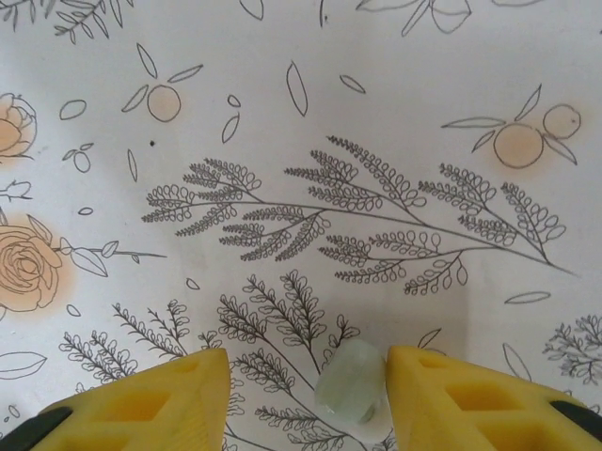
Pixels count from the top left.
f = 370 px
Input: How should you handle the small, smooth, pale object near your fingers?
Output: Close your fingers on it slowly and evenly, using a light grip so it doesn't slip or get damaged.
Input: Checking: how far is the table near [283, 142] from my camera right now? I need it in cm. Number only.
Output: 9.4
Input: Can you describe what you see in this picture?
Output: Two yellow gripper fingers are beside a small, smooth, pale greenish-white object on a white surface printed with line-drawn leaves, branches and orange-tinted flowers and fruit.
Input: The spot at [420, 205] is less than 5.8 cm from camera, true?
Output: no
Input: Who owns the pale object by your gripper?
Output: I can't tell from the photo.
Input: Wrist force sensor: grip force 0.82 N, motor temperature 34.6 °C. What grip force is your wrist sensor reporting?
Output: 0.82 N
